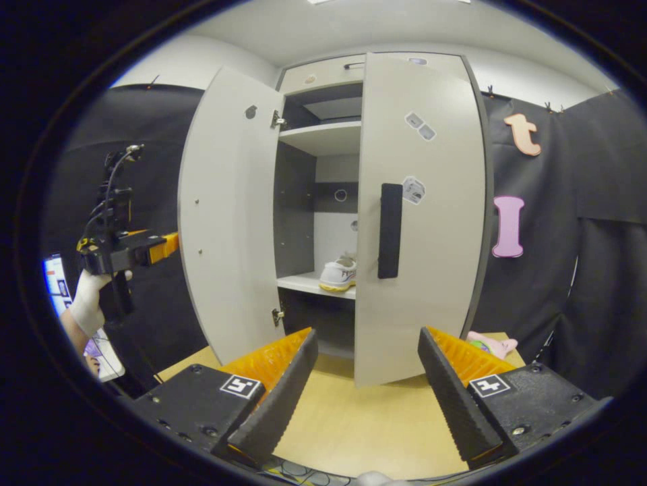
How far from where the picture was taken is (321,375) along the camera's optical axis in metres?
0.572

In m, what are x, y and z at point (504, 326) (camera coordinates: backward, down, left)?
(-0.721, 0.483, -0.882)

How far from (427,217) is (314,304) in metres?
0.614

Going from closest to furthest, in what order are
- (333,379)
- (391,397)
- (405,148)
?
(405,148)
(391,397)
(333,379)

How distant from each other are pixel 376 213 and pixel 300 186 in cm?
41.1

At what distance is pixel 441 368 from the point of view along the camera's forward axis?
82 mm

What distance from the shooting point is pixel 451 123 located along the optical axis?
0.989 ft

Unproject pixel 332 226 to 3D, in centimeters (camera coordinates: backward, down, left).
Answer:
(-78.0, -6.8, -3.2)

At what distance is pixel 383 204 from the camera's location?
0.306 meters

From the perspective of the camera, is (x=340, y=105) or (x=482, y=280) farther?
(x=340, y=105)

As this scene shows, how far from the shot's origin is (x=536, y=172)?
1.858 ft

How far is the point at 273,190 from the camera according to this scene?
0.555m

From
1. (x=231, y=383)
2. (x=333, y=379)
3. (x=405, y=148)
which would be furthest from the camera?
(x=333, y=379)

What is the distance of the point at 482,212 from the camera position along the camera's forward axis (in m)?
0.328

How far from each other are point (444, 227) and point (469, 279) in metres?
0.139

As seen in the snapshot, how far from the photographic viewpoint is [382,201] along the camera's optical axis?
12.02 inches

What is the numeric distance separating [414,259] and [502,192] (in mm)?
754

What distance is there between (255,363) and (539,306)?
1.242 meters

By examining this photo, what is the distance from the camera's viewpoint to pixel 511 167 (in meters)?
0.633

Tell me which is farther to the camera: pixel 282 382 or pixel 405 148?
pixel 405 148

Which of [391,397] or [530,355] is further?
[530,355]

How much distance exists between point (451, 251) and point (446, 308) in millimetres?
137

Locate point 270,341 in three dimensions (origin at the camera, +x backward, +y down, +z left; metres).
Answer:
(-0.561, 0.321, 0.167)
